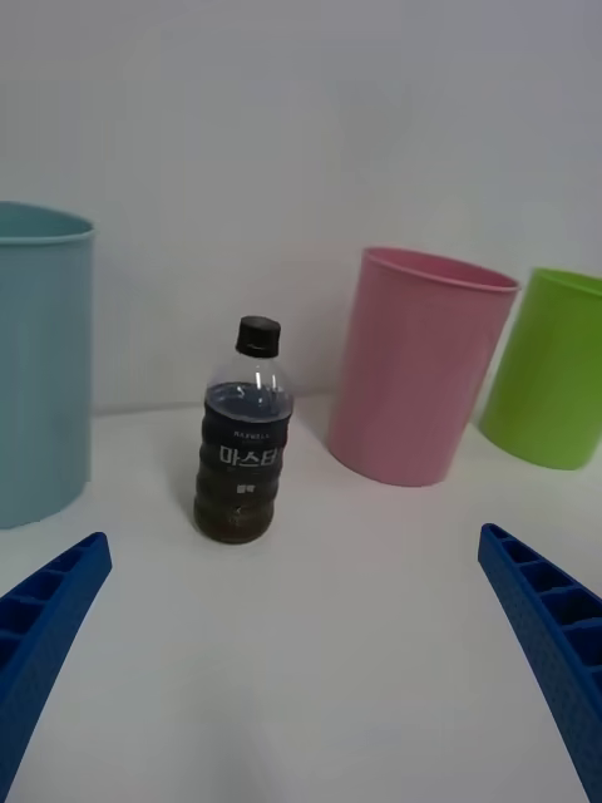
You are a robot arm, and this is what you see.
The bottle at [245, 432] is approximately 6.6 cm in width.
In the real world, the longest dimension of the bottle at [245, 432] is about 18.6 cm.
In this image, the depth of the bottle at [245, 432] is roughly 35.7 cm.
